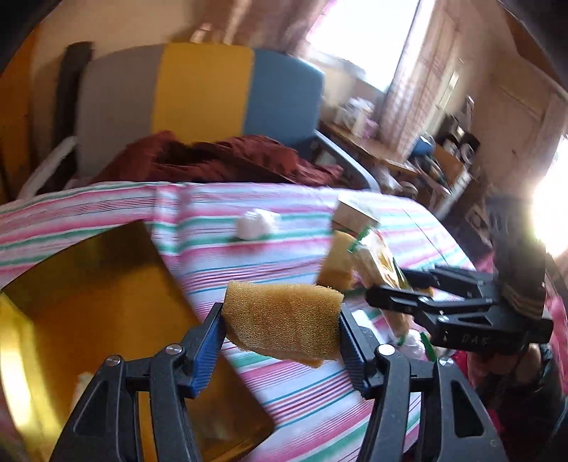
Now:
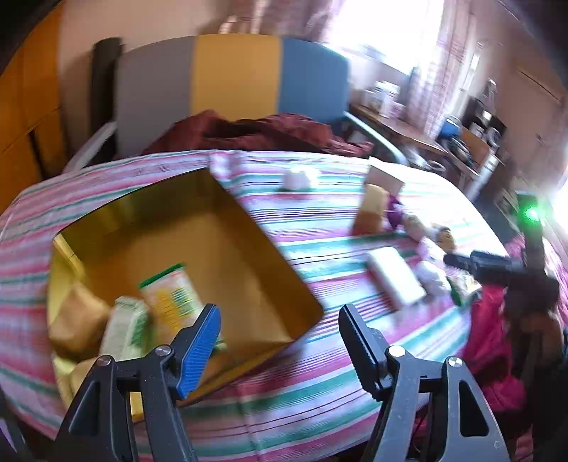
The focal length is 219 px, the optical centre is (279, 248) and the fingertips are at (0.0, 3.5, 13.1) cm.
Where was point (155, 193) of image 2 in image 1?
[91, 248]
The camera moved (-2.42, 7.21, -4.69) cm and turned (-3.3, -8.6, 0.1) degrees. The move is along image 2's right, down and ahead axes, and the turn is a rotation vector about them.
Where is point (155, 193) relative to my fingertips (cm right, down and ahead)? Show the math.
In image 1: (91, 248)
Lens distortion: too large to triangulate
Estimated depth ≈ 28.3 cm
Right of the camera ≈ -18.5 cm
Down from the camera ≈ -8.3 cm
Offset = (right, down, depth) - fingertips = (-18.5, -8.3, 28.3) - (0.0, 3.5, 13.1) = (-18.5, -11.8, 15.2) cm
Between the fingers? no
